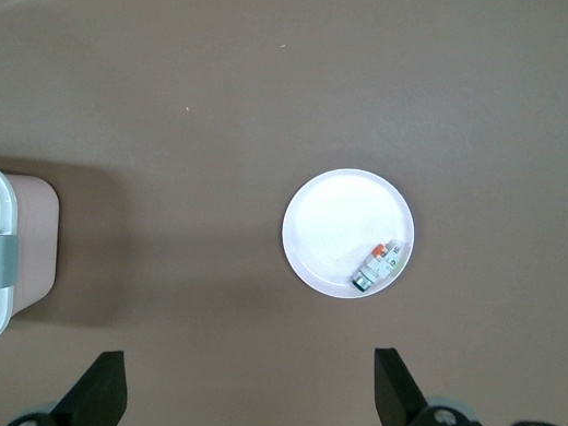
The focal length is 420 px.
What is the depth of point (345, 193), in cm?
60.7
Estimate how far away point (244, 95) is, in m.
0.620
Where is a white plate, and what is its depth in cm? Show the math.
Pixel: (346, 212)
Opposite edges: (283, 233), (413, 233)
Size in pixels = 413 - 283 = 130 px
Real size ≈ 18.4 cm
Distance from the camera = focal length × real size / size in pixels = 420 × 18.4 / 130 = 59.4 cm
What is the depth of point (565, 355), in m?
0.592
